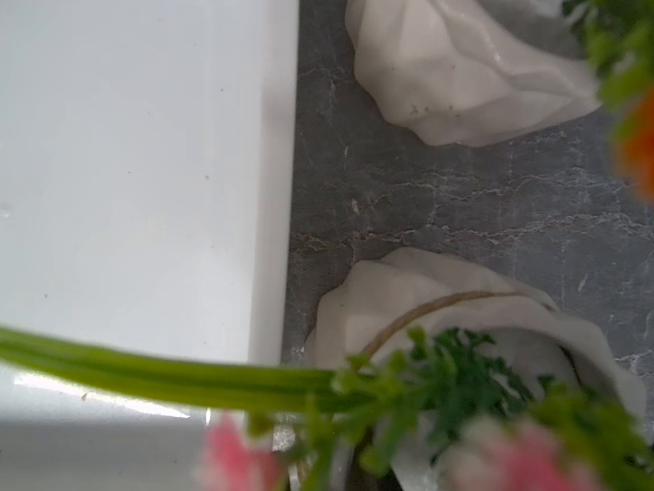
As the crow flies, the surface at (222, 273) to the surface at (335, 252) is 4.7 cm.
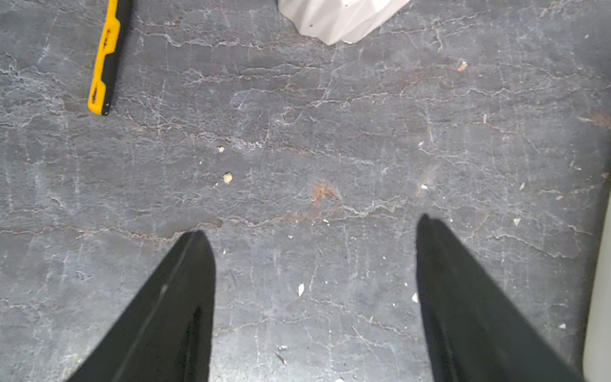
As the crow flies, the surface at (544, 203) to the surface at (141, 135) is 31.8 cm.
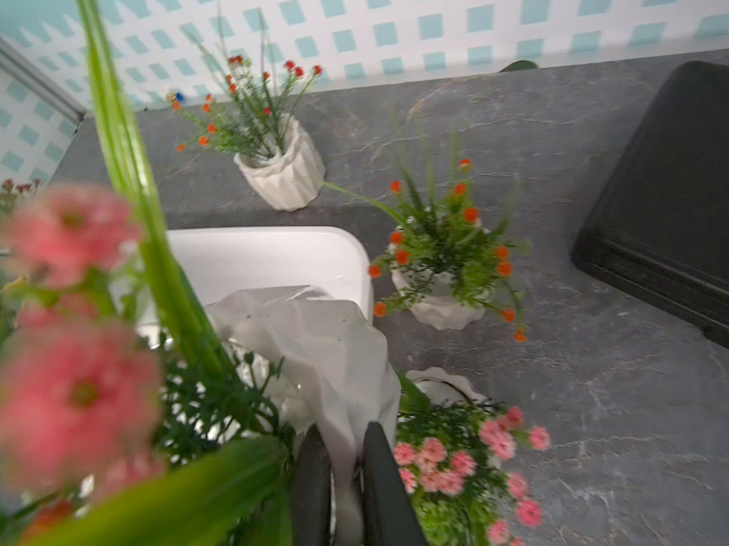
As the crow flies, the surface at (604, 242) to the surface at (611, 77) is 22.8 cm.
